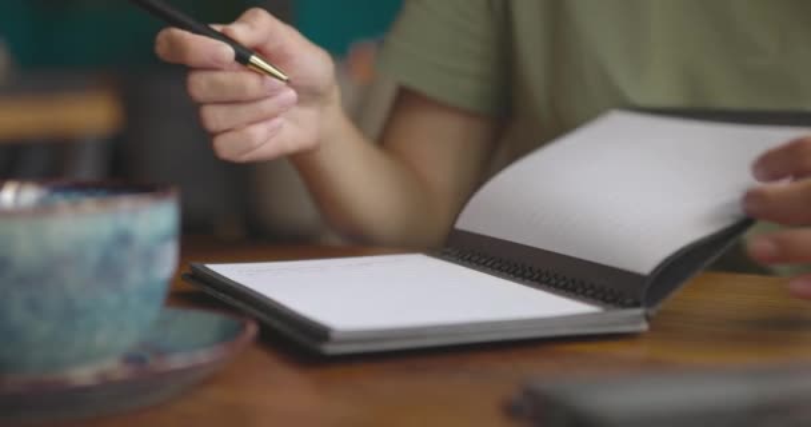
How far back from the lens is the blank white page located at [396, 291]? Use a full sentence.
The blank white page located at [396, 291] is at a depth of 739 mm.
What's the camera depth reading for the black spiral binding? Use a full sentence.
Looking through the camera, the black spiral binding is about 787 mm away.
